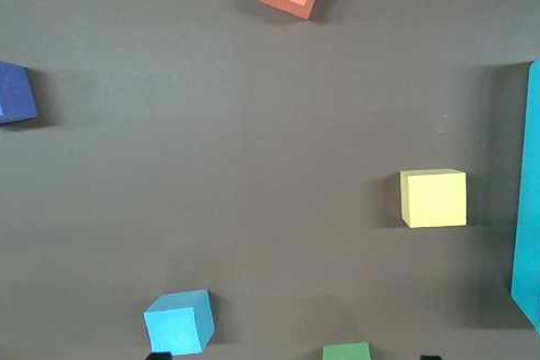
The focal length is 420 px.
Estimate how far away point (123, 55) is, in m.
0.50
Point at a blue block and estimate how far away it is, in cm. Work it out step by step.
Pixel: (180, 326)
Edge pixels: (148, 328), (213, 319)
Size in the image = √((213 − 148)² + (328 − 319)²) = 66 px
Physical size ≈ 7.8 cm
Depth = focal length × physical size / size in the image = 420 × 7.8 / 66 = 49.6 cm
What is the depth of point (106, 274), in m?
0.55
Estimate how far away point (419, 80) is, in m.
0.50
